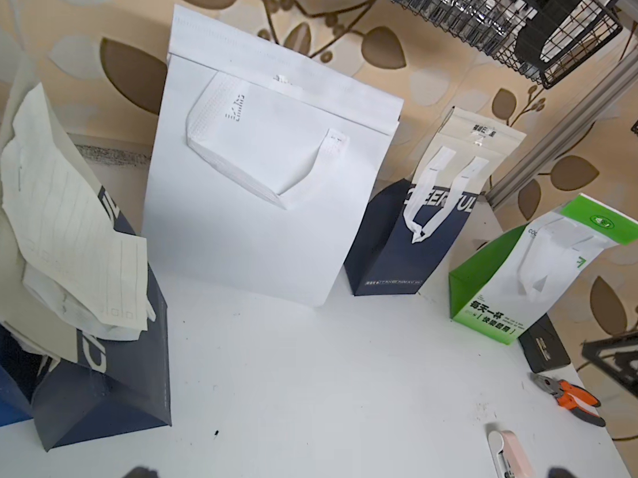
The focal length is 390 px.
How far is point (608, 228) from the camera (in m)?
0.51
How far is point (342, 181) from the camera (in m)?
0.43
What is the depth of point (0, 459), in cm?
30.6
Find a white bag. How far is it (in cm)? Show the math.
Position in the image: (273, 133)
Endpoints: (204, 279), (292, 51)
Size in pixels = √((292 - 204)² + (279 - 51)²) = 244 px
Actual size ≈ 25.4 cm
Depth = focal length × actual size / size in pixels = 390 × 25.4 / 244 = 40.6 cm
